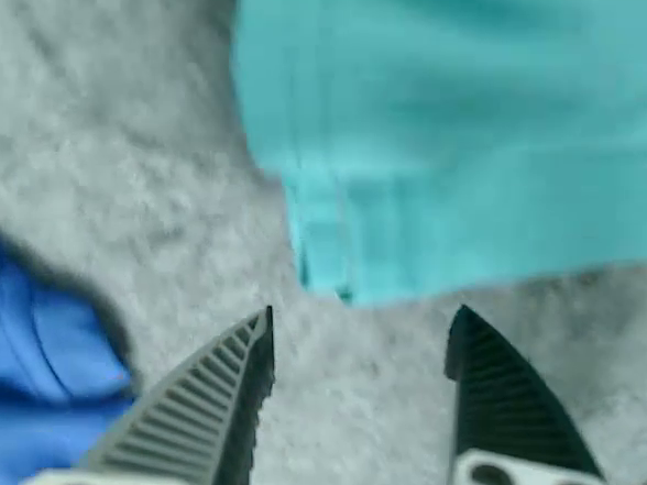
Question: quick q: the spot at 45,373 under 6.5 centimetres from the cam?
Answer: no

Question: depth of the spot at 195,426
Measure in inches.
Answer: 3.4

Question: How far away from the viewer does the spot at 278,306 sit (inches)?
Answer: 6.7

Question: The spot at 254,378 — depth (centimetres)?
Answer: 10.8

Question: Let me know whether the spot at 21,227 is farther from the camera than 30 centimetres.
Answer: no

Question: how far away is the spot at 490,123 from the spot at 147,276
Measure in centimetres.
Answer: 11.3

